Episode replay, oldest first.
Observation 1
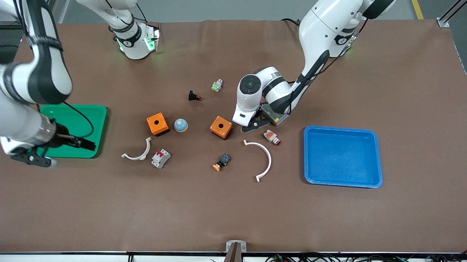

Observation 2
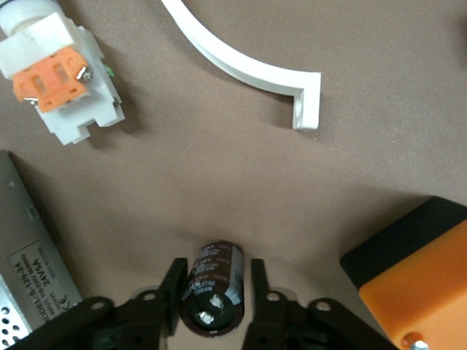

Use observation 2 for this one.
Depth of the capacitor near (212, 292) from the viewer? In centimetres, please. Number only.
12.3
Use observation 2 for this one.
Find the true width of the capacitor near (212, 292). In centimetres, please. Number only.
2.6
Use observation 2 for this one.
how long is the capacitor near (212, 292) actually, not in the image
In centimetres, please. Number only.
4.7
